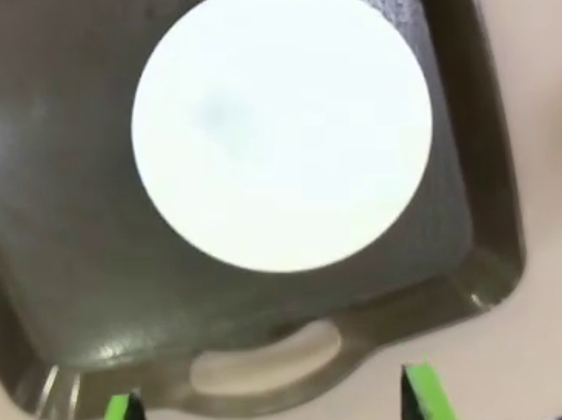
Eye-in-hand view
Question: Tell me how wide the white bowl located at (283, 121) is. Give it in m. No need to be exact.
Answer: approx. 0.11 m

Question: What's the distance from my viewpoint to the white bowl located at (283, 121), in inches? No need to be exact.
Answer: approx. 8 in

